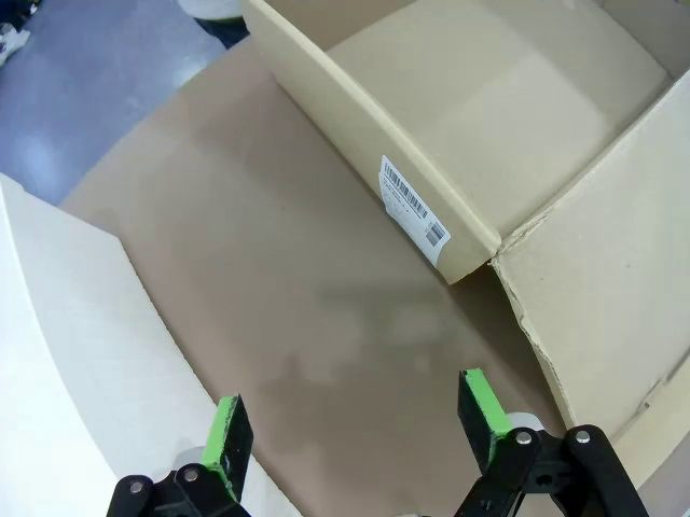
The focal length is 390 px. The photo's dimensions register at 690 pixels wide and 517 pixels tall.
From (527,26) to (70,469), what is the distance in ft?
1.459

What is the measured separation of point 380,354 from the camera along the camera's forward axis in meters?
0.258

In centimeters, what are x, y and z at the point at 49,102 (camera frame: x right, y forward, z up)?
(-162.5, 156.6, 88.7)

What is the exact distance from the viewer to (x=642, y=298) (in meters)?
0.240

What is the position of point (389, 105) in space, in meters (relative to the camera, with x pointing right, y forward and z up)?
(0.033, 0.279, 0.121)

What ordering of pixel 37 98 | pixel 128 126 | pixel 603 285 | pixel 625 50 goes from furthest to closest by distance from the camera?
pixel 37 98, pixel 128 126, pixel 625 50, pixel 603 285

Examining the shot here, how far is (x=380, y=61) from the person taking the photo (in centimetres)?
28.5

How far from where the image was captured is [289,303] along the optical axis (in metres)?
0.270

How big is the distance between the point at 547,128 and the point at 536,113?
0.015 meters

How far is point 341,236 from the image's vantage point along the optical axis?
0.272 m

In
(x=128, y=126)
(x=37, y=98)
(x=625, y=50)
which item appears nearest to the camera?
(x=625, y=50)

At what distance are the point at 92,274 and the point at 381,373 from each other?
20.2cm

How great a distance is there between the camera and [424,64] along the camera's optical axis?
282 mm

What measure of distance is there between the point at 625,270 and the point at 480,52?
0.690ft

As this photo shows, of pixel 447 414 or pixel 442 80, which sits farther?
pixel 442 80

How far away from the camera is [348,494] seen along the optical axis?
246 mm

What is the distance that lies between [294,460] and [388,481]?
6.8cm

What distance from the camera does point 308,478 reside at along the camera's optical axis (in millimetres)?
250

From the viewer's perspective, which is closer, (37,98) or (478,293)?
(478,293)

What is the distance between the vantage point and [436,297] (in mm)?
259

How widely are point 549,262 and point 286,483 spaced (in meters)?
0.247

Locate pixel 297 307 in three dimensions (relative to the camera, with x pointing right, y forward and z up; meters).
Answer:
(-0.034, 0.269, -0.030)

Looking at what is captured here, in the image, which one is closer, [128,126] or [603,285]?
[603,285]
